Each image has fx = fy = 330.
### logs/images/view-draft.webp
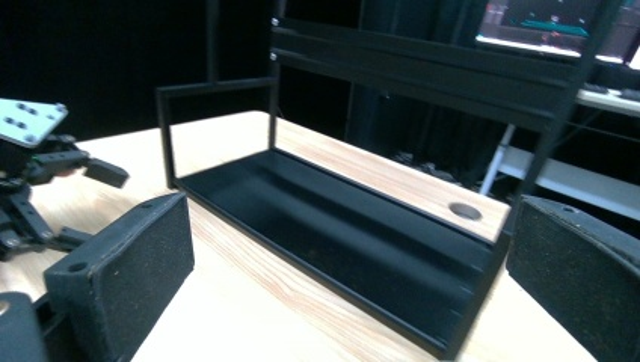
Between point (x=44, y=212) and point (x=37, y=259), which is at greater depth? Point (x=44, y=212).
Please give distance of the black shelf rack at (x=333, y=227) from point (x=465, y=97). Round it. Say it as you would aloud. Eight inches.
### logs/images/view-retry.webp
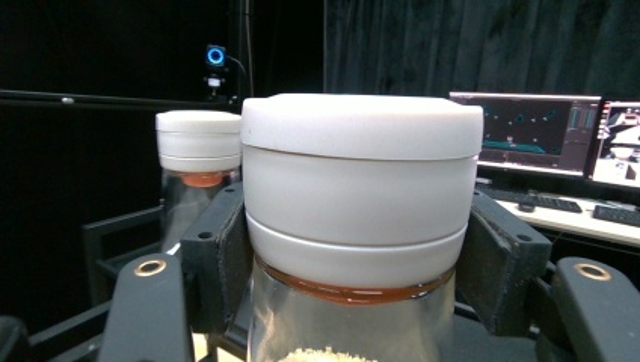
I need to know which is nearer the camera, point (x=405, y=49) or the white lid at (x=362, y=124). The white lid at (x=362, y=124).
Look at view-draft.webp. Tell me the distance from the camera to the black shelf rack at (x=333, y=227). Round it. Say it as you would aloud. Fifteen inches.
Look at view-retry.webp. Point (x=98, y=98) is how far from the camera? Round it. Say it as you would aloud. Thirty-eight inches.
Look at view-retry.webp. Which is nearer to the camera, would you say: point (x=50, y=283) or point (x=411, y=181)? Point (x=411, y=181).
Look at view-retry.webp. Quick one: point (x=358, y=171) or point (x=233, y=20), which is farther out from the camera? Point (x=233, y=20).
